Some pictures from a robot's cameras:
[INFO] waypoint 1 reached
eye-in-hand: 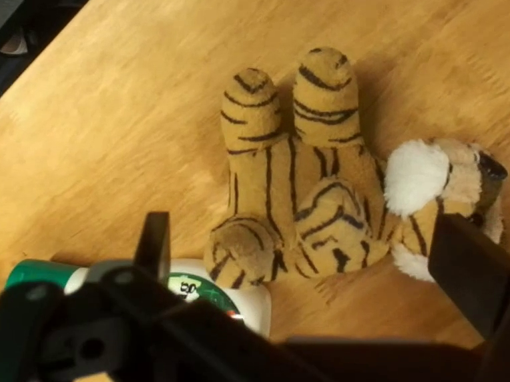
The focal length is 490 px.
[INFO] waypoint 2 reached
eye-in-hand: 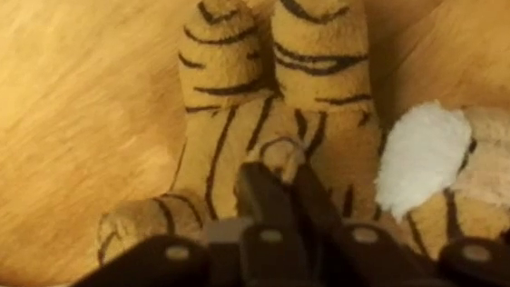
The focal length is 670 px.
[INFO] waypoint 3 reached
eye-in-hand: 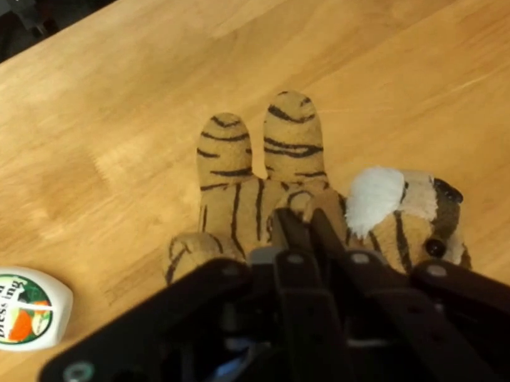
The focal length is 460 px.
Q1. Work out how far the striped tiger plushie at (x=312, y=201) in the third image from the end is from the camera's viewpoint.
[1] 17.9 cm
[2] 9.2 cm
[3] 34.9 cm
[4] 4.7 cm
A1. [1]

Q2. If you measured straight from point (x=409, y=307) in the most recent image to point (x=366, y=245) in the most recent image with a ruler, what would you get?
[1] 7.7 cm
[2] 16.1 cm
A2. [1]

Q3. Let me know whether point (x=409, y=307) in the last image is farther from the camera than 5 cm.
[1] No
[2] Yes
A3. [2]

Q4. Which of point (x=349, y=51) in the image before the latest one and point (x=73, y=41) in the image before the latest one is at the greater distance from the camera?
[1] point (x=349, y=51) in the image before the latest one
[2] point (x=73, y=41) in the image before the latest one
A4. [2]

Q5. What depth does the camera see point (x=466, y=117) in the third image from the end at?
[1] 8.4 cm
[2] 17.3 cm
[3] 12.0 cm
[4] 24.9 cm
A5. [4]

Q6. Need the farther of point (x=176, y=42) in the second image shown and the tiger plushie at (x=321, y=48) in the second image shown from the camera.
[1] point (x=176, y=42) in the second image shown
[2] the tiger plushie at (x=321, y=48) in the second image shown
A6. [1]

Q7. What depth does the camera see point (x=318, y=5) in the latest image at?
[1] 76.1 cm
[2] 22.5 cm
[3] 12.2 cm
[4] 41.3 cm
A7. [4]

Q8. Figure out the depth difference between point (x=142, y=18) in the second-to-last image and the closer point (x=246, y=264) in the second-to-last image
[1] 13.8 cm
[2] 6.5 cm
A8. [1]

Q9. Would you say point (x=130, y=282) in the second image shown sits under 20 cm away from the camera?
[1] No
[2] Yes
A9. [2]

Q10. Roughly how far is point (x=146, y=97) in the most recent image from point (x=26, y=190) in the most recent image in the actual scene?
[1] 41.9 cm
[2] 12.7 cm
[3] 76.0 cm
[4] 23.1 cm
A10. [2]

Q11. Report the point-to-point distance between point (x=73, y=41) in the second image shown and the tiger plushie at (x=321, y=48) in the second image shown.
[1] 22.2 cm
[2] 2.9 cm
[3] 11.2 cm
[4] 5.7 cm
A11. [3]

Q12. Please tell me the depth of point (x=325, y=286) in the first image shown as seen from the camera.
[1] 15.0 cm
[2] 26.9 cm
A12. [2]

